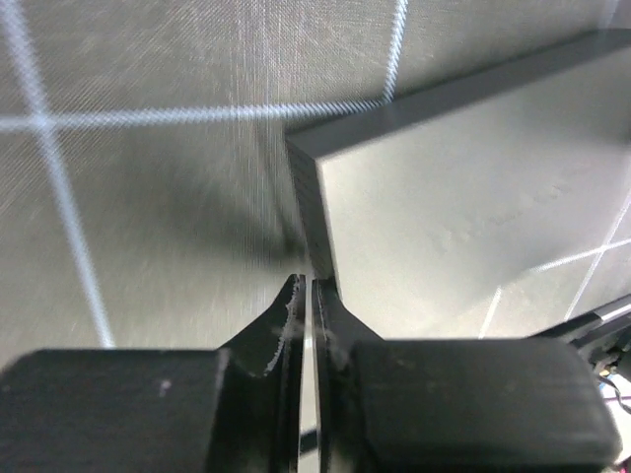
Of the pair the surface at (243, 101) and the surface at (598, 83), the one farther out is the surface at (598, 83).
Along the camera's viewing axis, the surface at (445, 184) is 14 centimeters out.
The range from the camera to the surface at (210, 261) is 14 centimeters.
The 3D distance between the surface at (210, 261) and the surface at (243, 101) comes to 6 centimeters.
